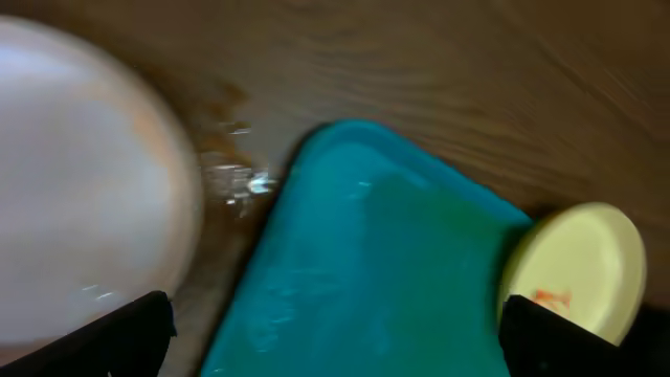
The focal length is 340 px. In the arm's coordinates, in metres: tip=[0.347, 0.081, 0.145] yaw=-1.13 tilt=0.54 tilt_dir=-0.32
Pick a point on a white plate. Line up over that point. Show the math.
White plate: at (101, 181)
Where the gripper would land: (250, 220)
Gap right in the picture: about -0.087 m
Gap up in the picture: about 0.028 m
Picture right, in the arm's axes = (cos(yaw), sin(yaw)) = (cos(-1.13), sin(-1.13)) = (0.427, -0.904)
Picture up, in the arm's axes = (-sin(yaw), cos(yaw)) = (0.904, 0.427)
Move = gap right * picture right + gap up * picture up = -0.087 * (0.427, -0.904) + 0.028 * (0.904, 0.427) = (-0.012, 0.091) m
New position = tip + move = (0.347, 0.081) + (-0.012, 0.091) = (0.335, 0.172) m
Distance to move = sqrt((-0.012)^2 + 0.091^2) = 0.092 m
Lined up to begin with (within 0.02 m)? 0.092 >= 0.02, so no
